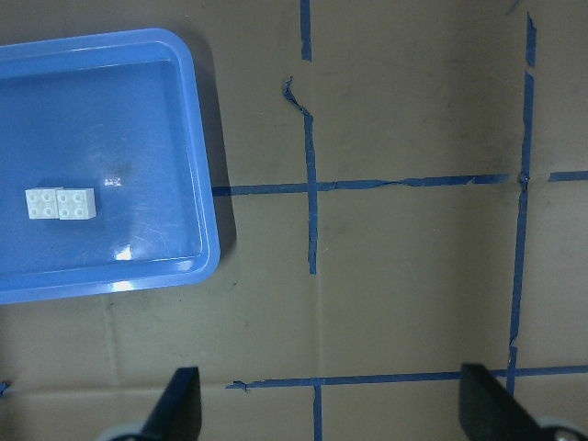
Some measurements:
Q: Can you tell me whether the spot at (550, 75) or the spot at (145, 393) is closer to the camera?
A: The spot at (550, 75) is the nearer one.
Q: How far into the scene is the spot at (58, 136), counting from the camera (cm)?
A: I'd estimate 46.7cm.
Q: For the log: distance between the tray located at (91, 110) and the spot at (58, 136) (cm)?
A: Straight line: 4.7cm.
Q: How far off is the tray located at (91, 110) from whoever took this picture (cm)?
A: Roughly 46.2cm from the viewpoint.
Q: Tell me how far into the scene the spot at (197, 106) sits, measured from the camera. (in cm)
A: It's 43.2cm away.
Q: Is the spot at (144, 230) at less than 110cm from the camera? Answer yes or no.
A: yes
